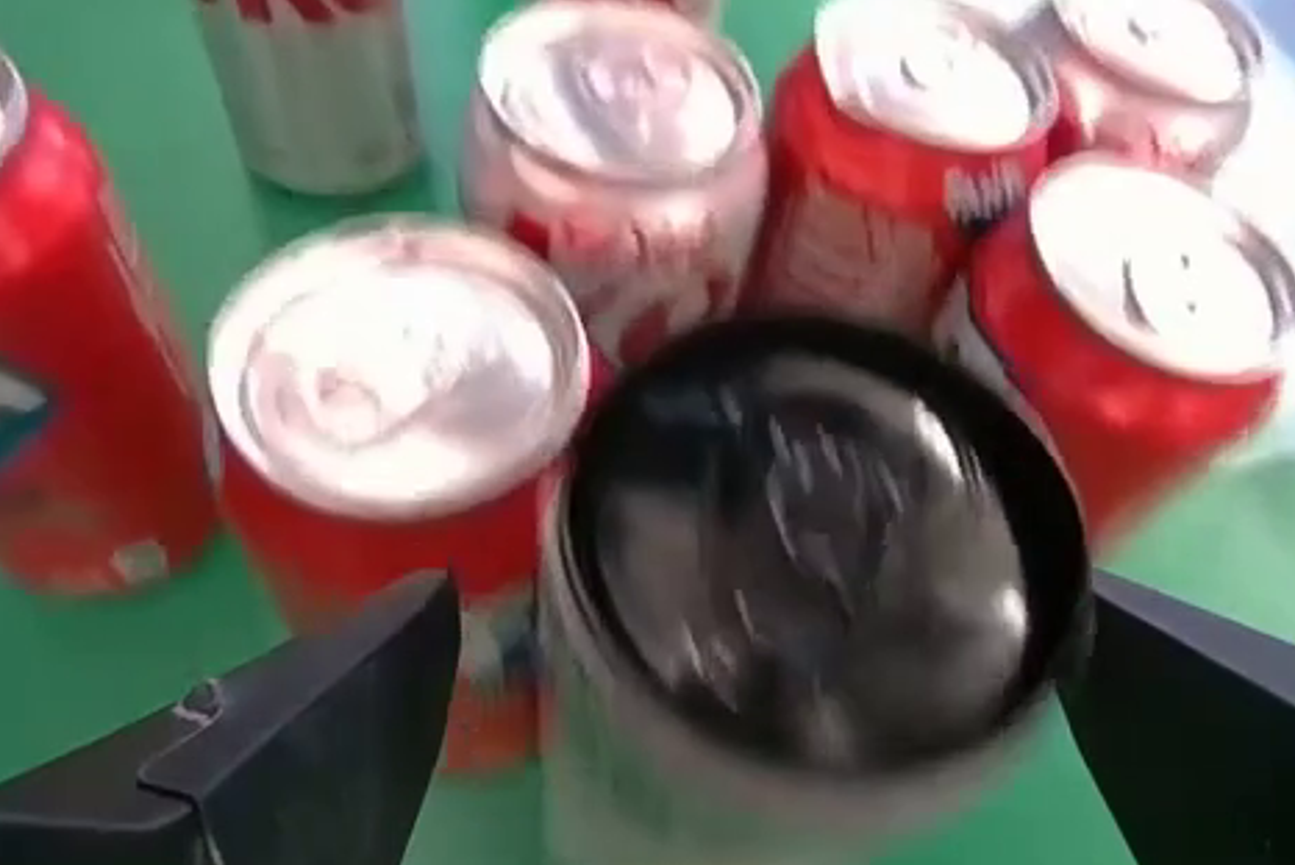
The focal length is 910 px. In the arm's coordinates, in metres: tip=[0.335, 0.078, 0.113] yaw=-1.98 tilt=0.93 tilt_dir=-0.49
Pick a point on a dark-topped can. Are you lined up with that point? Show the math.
Dark-topped can: pixel (790, 563)
Going straight down, the gripper lands at: (777, 619)
Error right in the picture: about -0.002 m
Error up in the picture: about 0.000 m
Picture right, in the arm's axes = (cos(yaw), sin(yaw)) = (cos(-1.98), sin(-1.98)) = (-0.398, -0.917)
Picture up, in the arm's axes = (-sin(yaw), cos(yaw)) = (0.917, -0.398)
Move = error right * picture right + error up * picture up = -0.002 * (-0.398, -0.917) + 0.000 * (0.917, -0.398) = (0.001, 0.002) m
New position = tip + move = (0.335, 0.078) + (0.001, 0.002) = (0.336, 0.080) m
Distance to move = sqrt(0.001^2 + 0.002^2) = 0.002 m
Lined up (within 0.02 m)? 0.002 < 0.02, so yes
